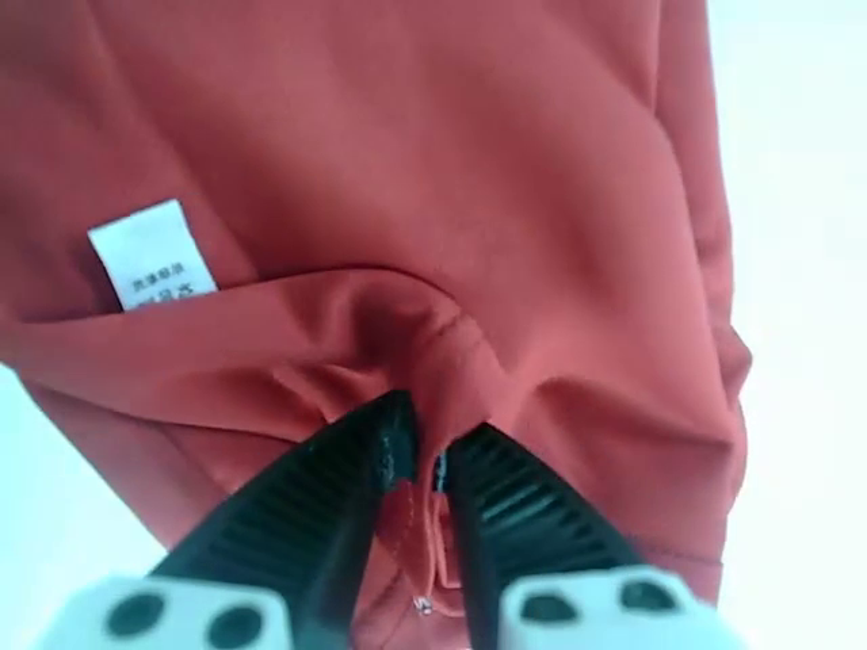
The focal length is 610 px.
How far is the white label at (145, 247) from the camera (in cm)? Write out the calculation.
Actual span ≈ 1.9 cm
Edges: (131, 214), (169, 299)
Span in pixels = √((169 - 131)² + (299 - 214)²) = 93 px
Distance = focal length × actual span / span in pixels = 610 × 1.9 / 93 = 12.5 cm
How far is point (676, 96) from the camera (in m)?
0.12
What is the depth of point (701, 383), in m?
0.14
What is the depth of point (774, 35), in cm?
12.3
